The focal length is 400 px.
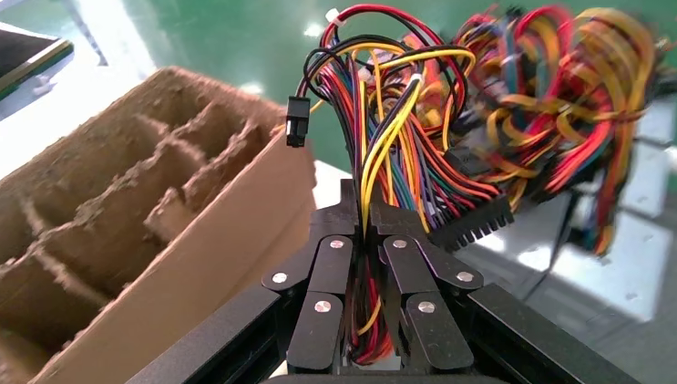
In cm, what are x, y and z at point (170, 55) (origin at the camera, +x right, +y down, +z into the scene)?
(-114.0, -93.0, 266.2)

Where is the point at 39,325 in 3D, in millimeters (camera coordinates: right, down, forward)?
(-354, 158, 464)

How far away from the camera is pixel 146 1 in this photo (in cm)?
329.4

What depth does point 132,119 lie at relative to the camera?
577 millimetres

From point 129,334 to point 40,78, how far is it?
1818 mm

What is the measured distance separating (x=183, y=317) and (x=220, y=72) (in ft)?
7.428

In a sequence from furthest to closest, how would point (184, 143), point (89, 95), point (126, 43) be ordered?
1. point (126, 43)
2. point (89, 95)
3. point (184, 143)

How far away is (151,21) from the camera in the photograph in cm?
303.1

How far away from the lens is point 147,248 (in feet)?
1.851

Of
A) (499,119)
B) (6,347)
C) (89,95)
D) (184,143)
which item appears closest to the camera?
(499,119)

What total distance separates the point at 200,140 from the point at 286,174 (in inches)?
5.87

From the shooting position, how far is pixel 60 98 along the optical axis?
109.0 cm

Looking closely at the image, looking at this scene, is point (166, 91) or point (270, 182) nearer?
point (270, 182)

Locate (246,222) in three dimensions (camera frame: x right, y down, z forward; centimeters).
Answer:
(-11.1, 3.6, 47.8)

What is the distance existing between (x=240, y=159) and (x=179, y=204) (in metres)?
0.101

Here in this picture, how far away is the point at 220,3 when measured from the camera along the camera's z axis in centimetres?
312.5

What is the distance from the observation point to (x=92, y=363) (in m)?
0.352

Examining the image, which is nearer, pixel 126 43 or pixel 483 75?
pixel 483 75

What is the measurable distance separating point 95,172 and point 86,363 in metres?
0.299

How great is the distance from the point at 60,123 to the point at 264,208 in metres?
0.842

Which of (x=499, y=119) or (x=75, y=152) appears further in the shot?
(x=75, y=152)

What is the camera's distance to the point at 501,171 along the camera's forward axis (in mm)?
303

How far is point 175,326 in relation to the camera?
1.418ft
